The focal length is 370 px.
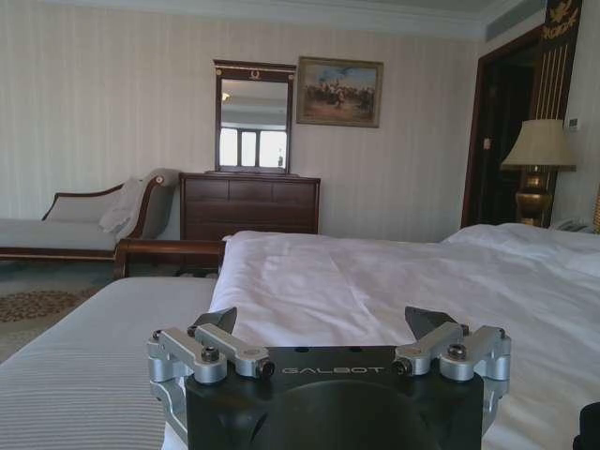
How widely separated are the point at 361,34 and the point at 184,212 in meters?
2.293

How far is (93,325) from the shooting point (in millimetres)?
1030

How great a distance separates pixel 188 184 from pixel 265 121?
0.950 m

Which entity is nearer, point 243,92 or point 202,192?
point 202,192

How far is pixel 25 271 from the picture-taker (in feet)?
9.832

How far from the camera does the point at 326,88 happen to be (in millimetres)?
3441

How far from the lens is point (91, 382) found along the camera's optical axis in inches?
30.12

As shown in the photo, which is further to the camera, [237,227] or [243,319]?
[237,227]

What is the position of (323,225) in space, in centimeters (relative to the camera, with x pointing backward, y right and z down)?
(-363.1, 21.3, -4.8)

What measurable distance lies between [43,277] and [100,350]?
2492 mm

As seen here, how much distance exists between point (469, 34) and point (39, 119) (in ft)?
13.222

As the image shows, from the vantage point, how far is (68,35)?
315.4 cm

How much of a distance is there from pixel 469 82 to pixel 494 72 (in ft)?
0.757

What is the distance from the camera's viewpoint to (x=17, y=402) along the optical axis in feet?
2.266

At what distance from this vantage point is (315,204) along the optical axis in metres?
3.116

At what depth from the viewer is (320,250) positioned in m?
1.302

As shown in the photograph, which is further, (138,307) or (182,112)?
(182,112)

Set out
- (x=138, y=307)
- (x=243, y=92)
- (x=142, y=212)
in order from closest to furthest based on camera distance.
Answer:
(x=138, y=307) < (x=142, y=212) < (x=243, y=92)

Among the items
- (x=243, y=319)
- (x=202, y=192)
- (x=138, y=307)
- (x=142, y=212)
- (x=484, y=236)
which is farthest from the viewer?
(x=202, y=192)

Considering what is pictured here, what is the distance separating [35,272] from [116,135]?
4.410ft

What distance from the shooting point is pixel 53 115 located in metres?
3.234

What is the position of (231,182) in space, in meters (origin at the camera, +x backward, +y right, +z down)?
(-3.021, -0.579, -0.392)

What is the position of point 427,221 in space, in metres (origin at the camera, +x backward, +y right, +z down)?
(-3.754, 1.277, -0.088)
